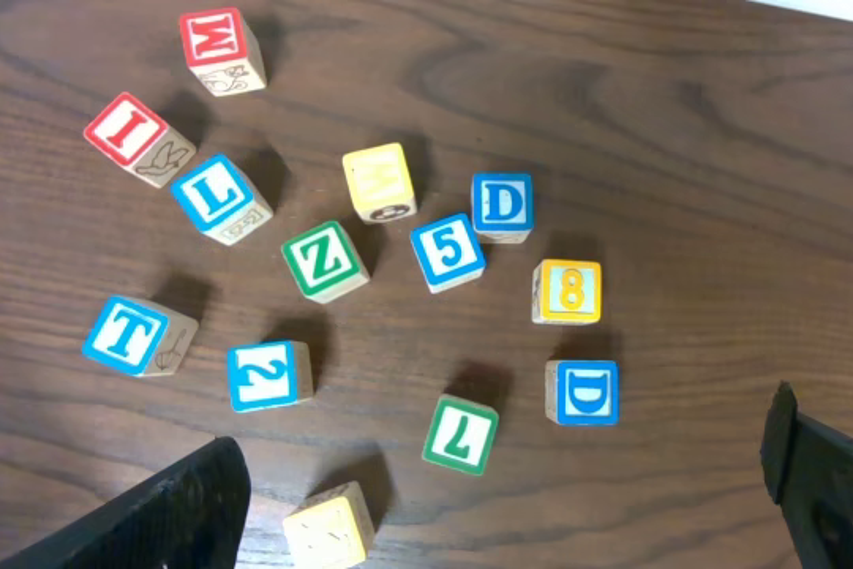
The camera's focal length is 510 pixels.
the block at pixel column 128, row 133 sideways correction - left by 7.1 inches
the green-edged cube at pixel column 465, row 421 lateral offset from the fingertips - left by 0.6 inches
the green-edged cube at pixel column 465, row 421 depth (from camera) - 9.6 inches
in-hand camera vertical offset from the tool axis to the yellow cube at pixel column 378, row 176 - up by 0.5 inches
the block at pixel column 128, row 133 up/down offset (gripper frame) - up by 1.3 inches
depth reading for the block at pixel column 128, row 133 - 9.8 inches
fingertips to the yellow cube at pixel column 378, row 176 along approach axis - 7.3 inches
